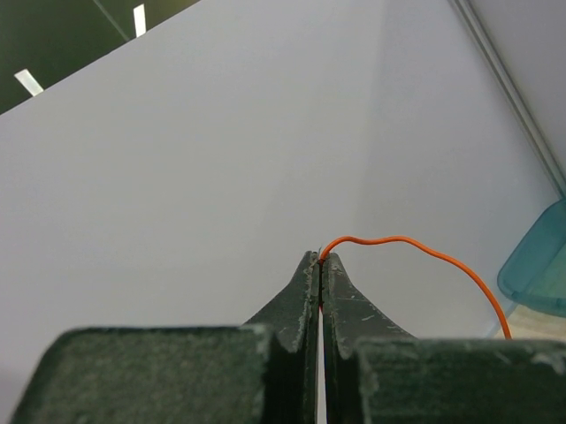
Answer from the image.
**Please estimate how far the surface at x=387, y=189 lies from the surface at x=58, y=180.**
Approximately 590 mm.

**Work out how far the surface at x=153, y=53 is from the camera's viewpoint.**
655 mm from the camera.

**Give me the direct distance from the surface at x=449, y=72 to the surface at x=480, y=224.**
364 mm or so.

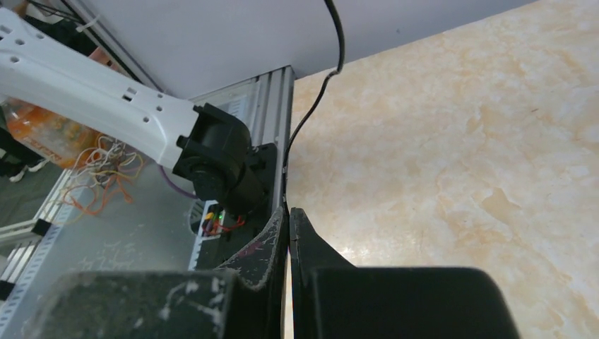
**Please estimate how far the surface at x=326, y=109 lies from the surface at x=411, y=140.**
Approximately 156 mm.

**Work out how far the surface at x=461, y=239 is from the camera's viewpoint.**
303 mm from the camera.

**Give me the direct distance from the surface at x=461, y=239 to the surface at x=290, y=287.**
279 mm or so.

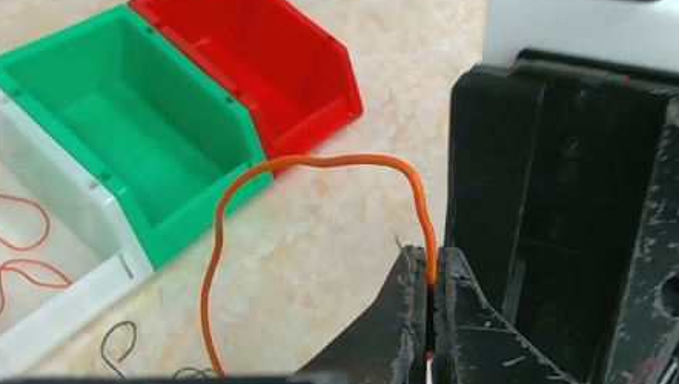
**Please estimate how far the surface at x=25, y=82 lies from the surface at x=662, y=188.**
Approximately 490 mm.

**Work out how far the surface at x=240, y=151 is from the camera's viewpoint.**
545 mm from the camera.

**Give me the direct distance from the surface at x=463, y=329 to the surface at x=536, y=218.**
75 mm or so.

